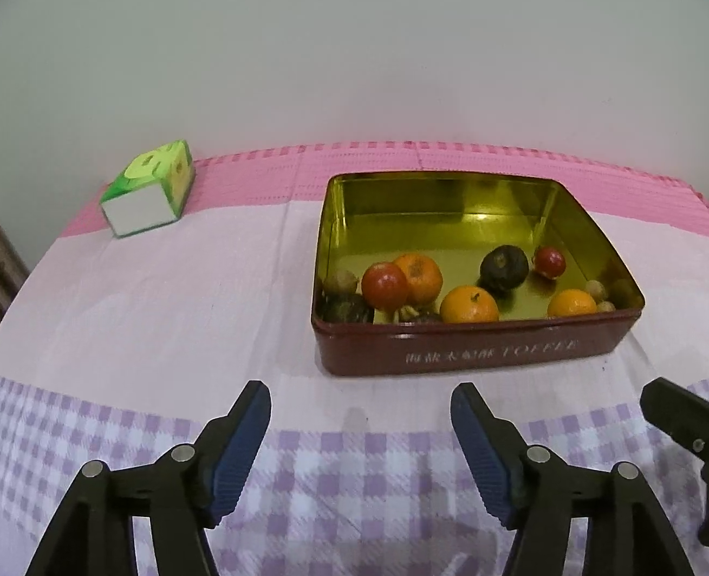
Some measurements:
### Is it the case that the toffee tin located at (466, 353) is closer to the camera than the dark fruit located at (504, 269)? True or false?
true

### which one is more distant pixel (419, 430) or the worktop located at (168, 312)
It would be the worktop located at (168, 312).

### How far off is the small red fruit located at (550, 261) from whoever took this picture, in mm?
Roughly 241 millimetres.

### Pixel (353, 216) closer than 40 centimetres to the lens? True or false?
true

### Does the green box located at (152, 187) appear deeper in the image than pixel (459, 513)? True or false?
true

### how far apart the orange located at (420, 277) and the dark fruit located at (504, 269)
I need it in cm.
~7.1 centimetres

